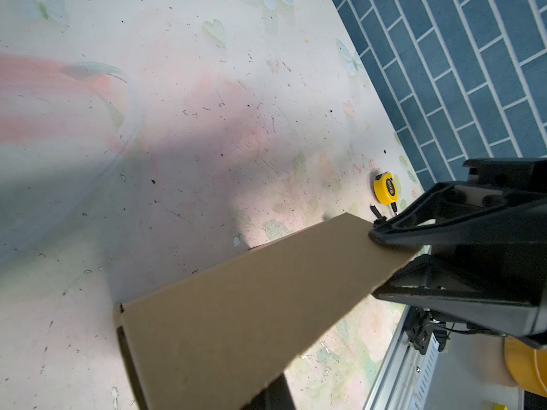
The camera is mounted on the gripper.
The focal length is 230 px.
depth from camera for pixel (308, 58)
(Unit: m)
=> 0.473 m.
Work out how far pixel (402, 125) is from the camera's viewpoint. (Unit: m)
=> 0.678 m.
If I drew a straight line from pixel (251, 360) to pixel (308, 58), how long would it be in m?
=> 0.510 m.
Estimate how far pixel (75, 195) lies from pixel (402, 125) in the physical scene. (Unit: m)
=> 0.743 m.
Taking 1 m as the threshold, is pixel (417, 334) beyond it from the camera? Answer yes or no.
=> No.
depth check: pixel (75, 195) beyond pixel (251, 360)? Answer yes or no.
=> Yes.
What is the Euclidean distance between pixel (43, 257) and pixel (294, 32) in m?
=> 0.500 m.
